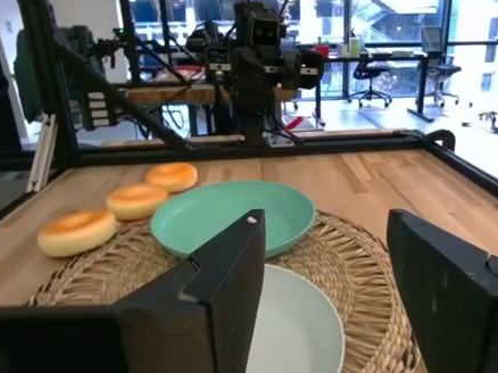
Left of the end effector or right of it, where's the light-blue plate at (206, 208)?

left

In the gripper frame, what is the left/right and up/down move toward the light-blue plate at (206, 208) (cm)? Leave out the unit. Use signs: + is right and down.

[-13.8, 17.7]

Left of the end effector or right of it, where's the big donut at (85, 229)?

left

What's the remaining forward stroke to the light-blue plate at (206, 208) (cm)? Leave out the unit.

35.6

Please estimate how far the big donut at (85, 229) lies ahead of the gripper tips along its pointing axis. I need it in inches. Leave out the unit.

10.8

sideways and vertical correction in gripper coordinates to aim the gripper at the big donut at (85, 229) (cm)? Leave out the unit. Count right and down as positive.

[-25.6, 16.2]

